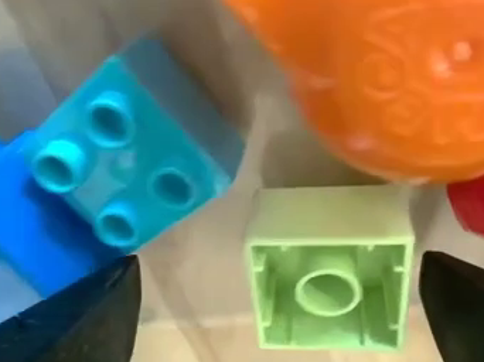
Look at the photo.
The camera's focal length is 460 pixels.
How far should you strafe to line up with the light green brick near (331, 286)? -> 0.8 cm to the right
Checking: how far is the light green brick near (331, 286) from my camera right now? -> roughly 10.1 cm
